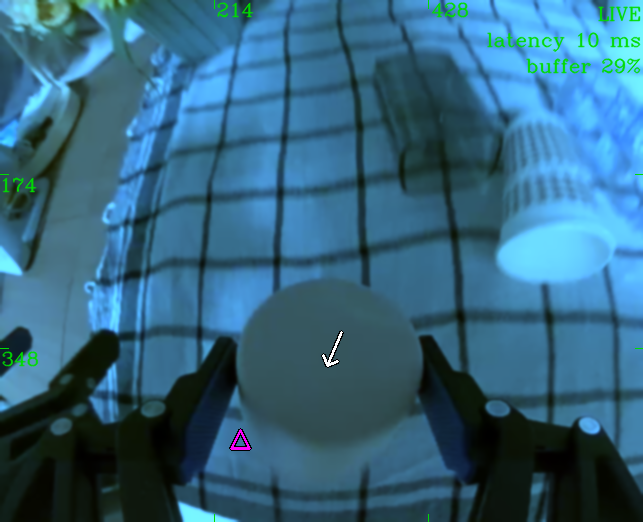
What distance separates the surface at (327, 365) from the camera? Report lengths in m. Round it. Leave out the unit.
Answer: 0.09
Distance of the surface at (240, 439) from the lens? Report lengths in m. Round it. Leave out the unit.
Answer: 0.20
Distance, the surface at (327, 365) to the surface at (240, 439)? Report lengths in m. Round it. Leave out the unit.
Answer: 0.15
